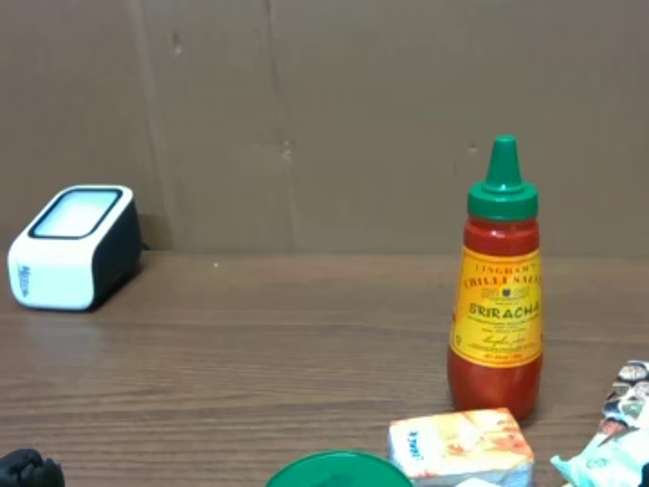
Roughly how much farther back than the point at x=503, y=69 is the point at x=121, y=123 in cm? Use a full sentence. -> The difference in camera distance, the point at x=121, y=123 minus the point at x=503, y=69, is 10.6 cm.
From the camera, how far is the point at x=511, y=15 in cm? Use a full sentence. -> From where the picture was taken, the point at x=511, y=15 is about 52.3 cm away.
So how far away from us is the point at x=229, y=188 in this picture in cm? Use a full sentence. -> Seen from the camera, the point at x=229, y=188 lies at a depth of 64.9 cm.
Roughly how far is the point at x=511, y=15 from the point at x=503, y=69 in the actual scene in cm? Use a full sentence. -> A string stretched from the point at x=511, y=15 to the point at x=503, y=69 would measure 4.7 cm.
What is the distance between the point at x=121, y=123 and the point at x=431, y=242, measured point to point in cm? Use a full sentence. -> The point at x=121, y=123 and the point at x=431, y=242 sit about 35.7 cm from each other.
in the picture how much farther away the point at x=431, y=242 is than the point at x=639, y=383
Give it in cm. Use a full sentence. -> The distance from the camera to the point at x=431, y=242 exceeds that to the point at x=639, y=383 by 28.0 cm.
What's the z-distance of the point at x=610, y=356 from the camera in cm? Use a full sentence. -> The distance between the lens and the point at x=610, y=356 is 42.7 cm.
